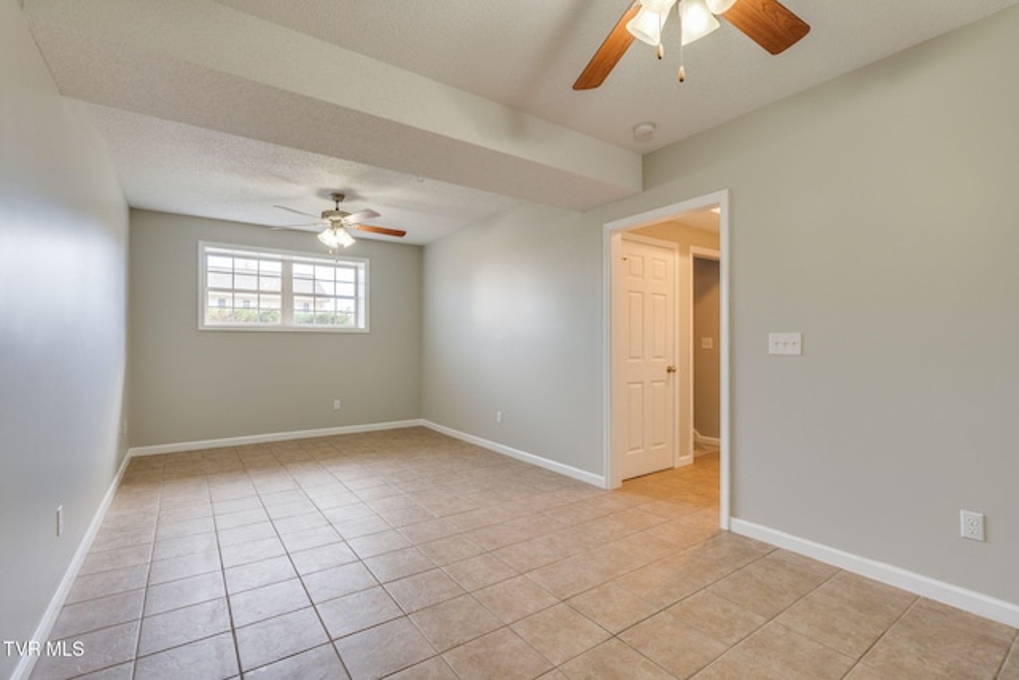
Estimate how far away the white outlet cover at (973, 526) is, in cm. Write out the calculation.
Edges: (972, 511), (972, 540)
True size ~ 13.1 cm
Size in the image = 540 - 511 = 29 px
Focal length ~ 460 px
Distance from the camera = focal length * true size / size in the image = 460 * 13.1 / 29 = 207.8 cm
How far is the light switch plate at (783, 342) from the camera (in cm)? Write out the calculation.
Edges: (767, 344), (802, 344)
True size ~ 20.4 cm
Size in the image = 802 - 767 = 35 px
Distance from the camera = focal length * true size / size in the image = 460 * 20.4 / 35 = 268.1 cm
